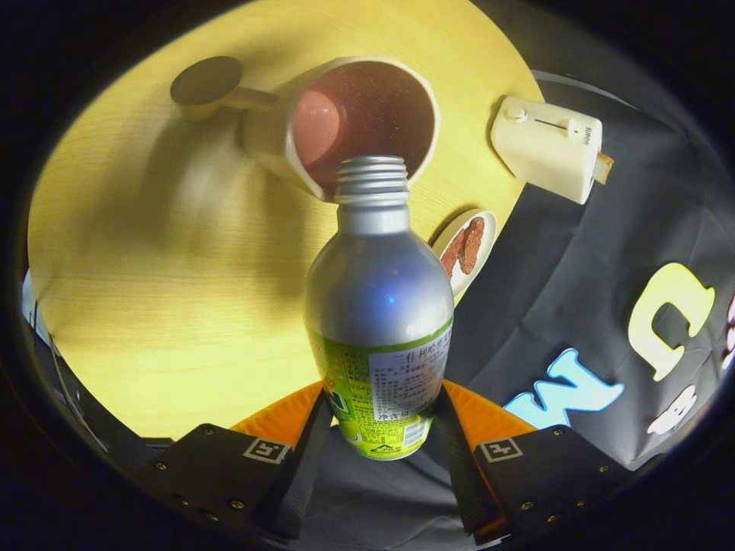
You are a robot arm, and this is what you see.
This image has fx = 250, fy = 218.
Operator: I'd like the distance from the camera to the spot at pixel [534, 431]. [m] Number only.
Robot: 0.061
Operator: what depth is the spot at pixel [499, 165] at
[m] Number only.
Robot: 0.385
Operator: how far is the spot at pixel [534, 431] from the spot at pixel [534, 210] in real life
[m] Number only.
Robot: 0.660
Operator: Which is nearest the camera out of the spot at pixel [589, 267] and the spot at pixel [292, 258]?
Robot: spot at pixel [292, 258]
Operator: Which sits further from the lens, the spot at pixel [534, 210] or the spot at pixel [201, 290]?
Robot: spot at pixel [534, 210]
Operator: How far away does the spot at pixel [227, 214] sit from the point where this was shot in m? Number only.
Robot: 0.190
